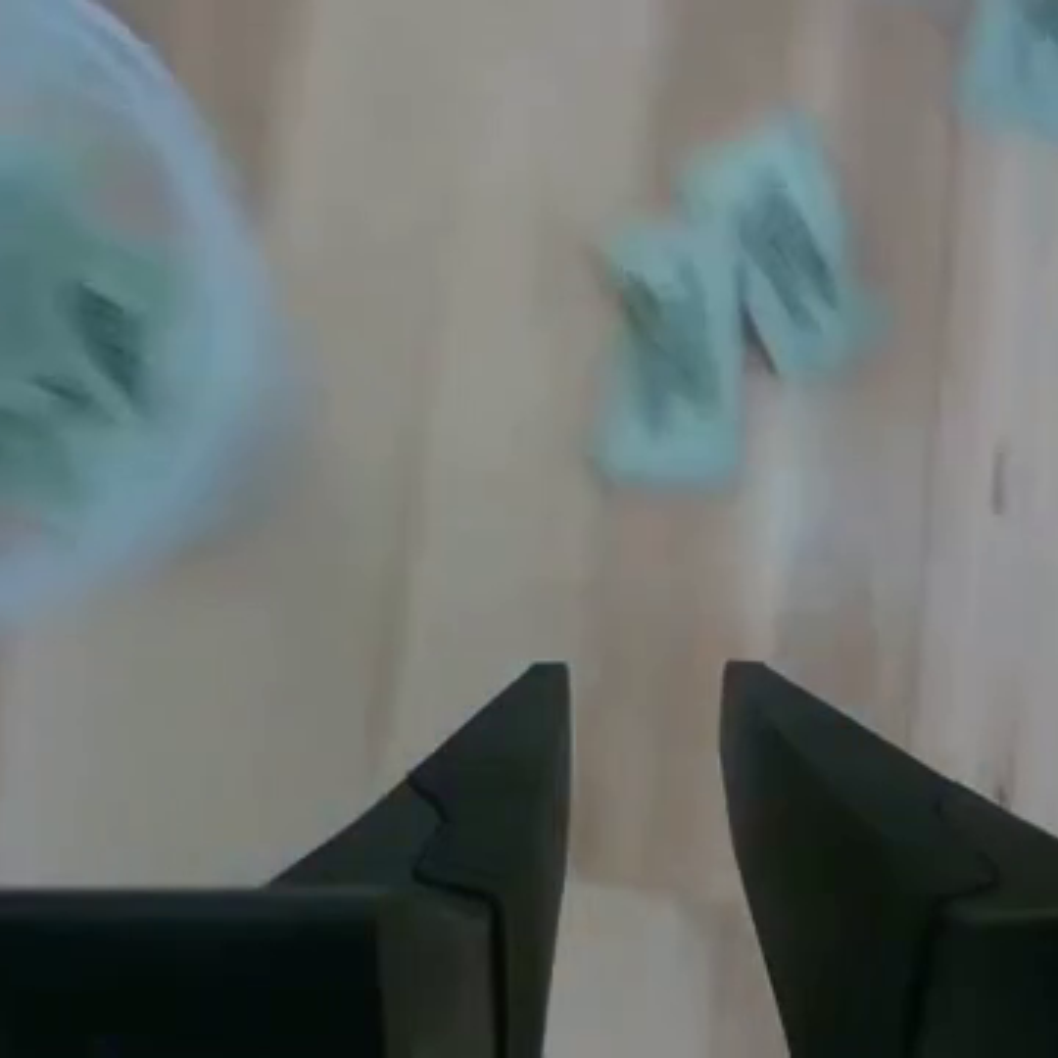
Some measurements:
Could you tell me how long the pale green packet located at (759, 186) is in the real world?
0.060 meters
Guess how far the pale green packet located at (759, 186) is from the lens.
0.230 meters
